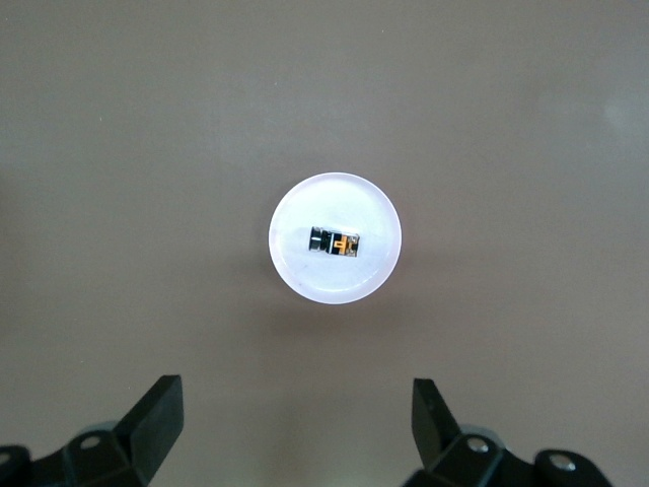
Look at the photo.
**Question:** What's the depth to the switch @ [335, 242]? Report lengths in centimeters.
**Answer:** About 53.1 centimeters

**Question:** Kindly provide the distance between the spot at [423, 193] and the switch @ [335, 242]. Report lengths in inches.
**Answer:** About 5.9 inches

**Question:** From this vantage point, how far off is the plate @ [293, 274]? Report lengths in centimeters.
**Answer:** About 56.8 centimeters

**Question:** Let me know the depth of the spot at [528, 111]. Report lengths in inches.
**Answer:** About 21.7 inches

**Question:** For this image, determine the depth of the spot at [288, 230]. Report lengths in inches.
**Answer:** About 22.0 inches

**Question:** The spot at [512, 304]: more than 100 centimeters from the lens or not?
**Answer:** No

